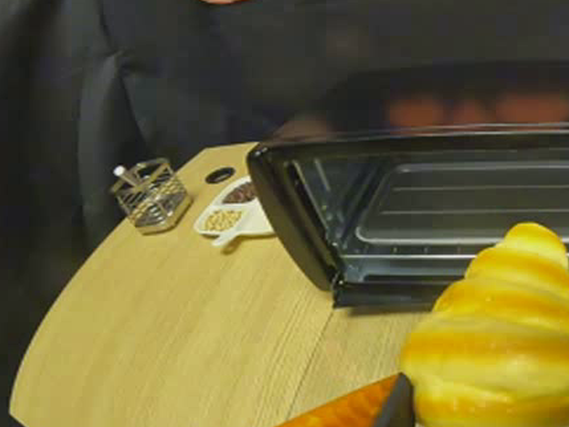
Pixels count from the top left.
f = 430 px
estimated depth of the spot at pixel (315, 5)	764 millimeters
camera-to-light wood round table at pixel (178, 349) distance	456 millimeters
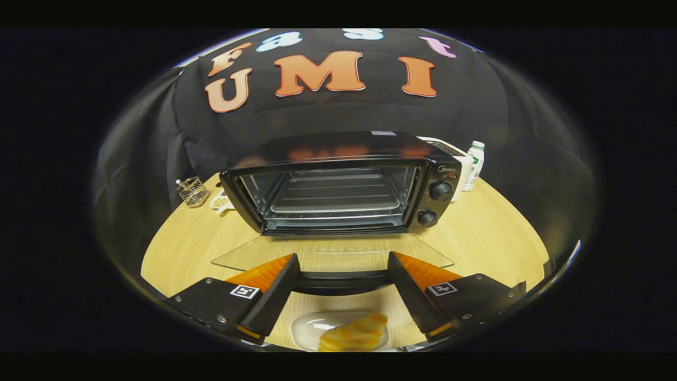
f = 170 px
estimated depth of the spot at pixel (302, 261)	294 millimeters
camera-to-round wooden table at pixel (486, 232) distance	305 millimeters
